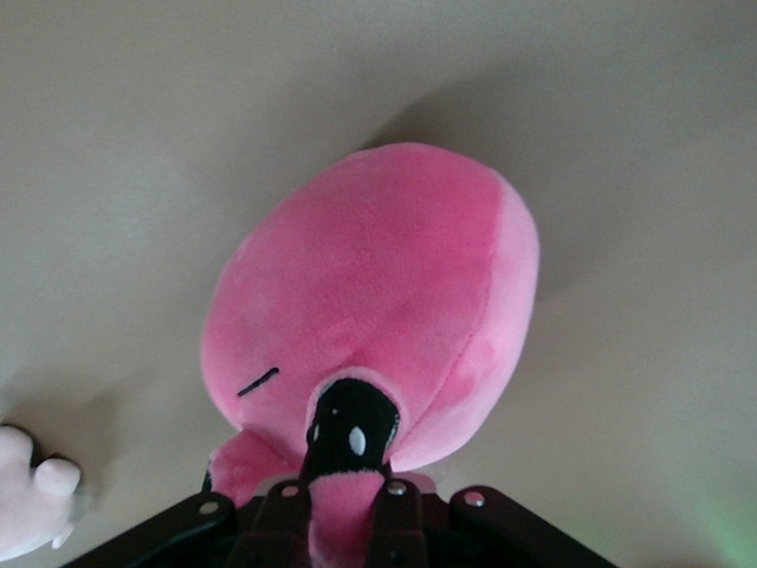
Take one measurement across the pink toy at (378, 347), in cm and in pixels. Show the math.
Actual size ~ 12.6 cm
Opposite edges: (242, 245), (481, 425)
Apparent size = sqrt((481 - 242)**2 + (425 - 245)**2) = 299 px
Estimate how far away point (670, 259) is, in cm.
29.2
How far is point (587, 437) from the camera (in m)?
0.38
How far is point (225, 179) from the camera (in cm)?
29.0
